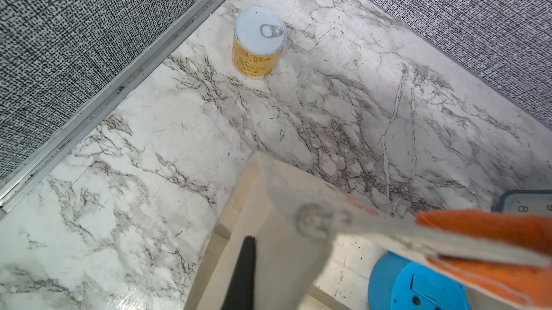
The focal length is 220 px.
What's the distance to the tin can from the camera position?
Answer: Roughly 29.2 cm from the viewpoint.
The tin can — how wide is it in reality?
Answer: I'd say 6.9 cm.
